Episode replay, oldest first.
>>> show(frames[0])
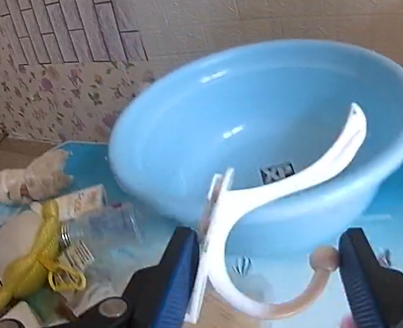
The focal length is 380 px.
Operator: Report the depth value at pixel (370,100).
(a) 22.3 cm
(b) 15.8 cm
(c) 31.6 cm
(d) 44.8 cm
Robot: (c) 31.6 cm
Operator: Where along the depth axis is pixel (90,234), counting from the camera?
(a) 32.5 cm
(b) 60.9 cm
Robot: (a) 32.5 cm
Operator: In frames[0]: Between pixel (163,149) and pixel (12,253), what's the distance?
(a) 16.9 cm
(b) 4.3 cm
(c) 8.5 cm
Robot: (a) 16.9 cm
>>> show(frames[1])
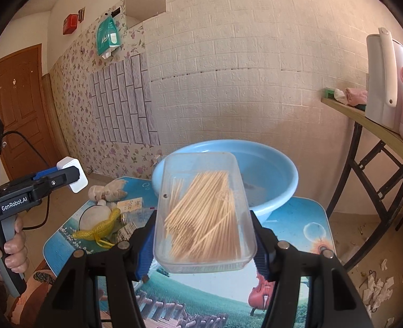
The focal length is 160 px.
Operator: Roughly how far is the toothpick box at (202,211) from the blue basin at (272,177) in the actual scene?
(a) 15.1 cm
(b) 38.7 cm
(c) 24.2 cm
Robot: (c) 24.2 cm
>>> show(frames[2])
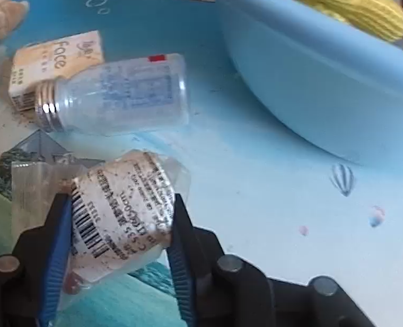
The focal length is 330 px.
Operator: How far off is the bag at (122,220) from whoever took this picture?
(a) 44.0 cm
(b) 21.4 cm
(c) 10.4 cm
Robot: (c) 10.4 cm
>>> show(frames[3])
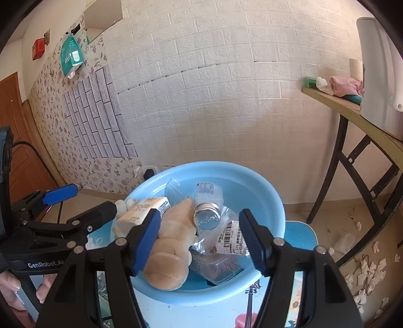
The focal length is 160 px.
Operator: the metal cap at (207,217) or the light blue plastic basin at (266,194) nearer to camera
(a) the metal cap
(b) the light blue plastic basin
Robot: (a) the metal cap
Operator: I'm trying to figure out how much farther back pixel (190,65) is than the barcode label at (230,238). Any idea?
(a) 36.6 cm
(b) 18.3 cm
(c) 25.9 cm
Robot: (a) 36.6 cm
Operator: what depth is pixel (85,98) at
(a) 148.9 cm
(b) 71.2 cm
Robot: (b) 71.2 cm
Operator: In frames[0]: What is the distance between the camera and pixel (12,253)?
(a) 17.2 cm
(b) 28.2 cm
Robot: (b) 28.2 cm
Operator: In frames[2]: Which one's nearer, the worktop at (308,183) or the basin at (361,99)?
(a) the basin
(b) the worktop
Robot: (a) the basin
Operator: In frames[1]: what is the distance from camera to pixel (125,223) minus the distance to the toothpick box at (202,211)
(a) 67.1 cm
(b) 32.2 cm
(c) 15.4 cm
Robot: (c) 15.4 cm
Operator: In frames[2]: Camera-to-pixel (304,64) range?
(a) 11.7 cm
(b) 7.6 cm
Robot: (a) 11.7 cm
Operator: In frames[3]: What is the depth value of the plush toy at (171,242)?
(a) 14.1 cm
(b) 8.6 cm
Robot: (a) 14.1 cm
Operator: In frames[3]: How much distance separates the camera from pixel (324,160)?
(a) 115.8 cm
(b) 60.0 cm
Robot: (b) 60.0 cm
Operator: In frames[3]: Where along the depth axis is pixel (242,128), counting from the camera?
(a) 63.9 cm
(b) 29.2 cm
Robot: (a) 63.9 cm
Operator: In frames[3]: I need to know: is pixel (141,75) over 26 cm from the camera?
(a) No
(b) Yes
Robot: (b) Yes
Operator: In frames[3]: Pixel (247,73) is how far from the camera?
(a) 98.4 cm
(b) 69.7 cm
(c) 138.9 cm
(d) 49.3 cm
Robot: (d) 49.3 cm
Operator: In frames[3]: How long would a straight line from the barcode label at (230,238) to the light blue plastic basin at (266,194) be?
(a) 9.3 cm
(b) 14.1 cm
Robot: (a) 9.3 cm
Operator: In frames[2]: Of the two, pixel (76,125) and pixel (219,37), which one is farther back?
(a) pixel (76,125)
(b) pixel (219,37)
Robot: (b) pixel (219,37)
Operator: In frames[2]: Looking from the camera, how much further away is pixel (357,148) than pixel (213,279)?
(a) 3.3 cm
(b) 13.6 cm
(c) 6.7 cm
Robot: (c) 6.7 cm
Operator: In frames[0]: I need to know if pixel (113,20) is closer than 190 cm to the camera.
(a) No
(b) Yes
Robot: (b) Yes
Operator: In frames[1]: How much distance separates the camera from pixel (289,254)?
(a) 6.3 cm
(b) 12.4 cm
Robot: (a) 6.3 cm
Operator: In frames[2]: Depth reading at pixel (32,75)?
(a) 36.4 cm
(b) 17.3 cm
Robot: (b) 17.3 cm
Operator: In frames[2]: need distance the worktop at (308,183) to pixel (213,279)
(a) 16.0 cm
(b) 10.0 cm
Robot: (b) 10.0 cm
